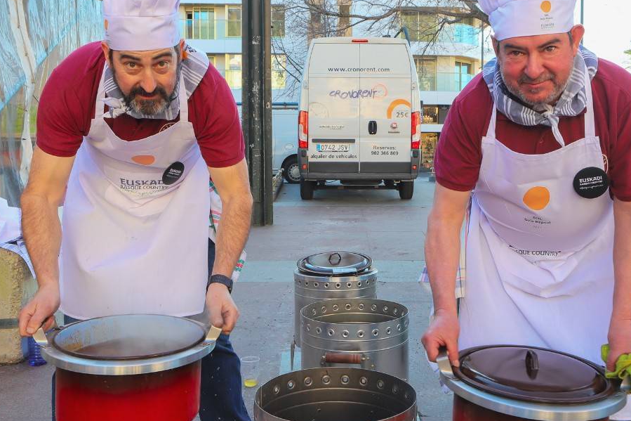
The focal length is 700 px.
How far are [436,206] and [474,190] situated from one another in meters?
0.19

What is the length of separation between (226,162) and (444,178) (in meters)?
0.77

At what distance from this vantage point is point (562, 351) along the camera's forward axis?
2.00 meters

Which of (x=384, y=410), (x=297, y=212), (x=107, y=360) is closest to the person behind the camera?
(x=107, y=360)

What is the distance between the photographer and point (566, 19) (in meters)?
1.91

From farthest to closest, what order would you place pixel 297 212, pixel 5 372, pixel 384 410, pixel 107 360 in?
pixel 297 212 → pixel 5 372 → pixel 384 410 → pixel 107 360

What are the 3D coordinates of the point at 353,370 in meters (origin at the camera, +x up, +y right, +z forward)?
(-0.51, 0.12, 2.22)

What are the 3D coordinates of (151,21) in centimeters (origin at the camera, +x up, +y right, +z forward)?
(56, -49, 212)

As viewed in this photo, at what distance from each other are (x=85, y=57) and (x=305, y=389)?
132cm

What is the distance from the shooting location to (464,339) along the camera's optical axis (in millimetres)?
2252

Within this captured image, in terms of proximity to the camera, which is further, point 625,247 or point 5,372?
point 5,372

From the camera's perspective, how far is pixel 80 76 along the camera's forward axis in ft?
7.64

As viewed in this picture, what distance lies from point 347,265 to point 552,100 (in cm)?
188

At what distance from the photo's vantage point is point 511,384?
167 cm

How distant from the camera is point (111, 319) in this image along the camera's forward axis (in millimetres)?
2184

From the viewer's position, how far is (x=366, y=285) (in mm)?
3352

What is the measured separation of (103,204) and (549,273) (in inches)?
61.2

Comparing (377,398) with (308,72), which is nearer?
(377,398)

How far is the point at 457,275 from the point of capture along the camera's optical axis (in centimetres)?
223

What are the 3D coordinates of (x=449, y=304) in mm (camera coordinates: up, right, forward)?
(-284, 405, 2080)

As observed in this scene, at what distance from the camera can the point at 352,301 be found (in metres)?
3.08

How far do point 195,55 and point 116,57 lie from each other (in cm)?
37

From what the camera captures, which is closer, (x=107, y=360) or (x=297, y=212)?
(x=107, y=360)
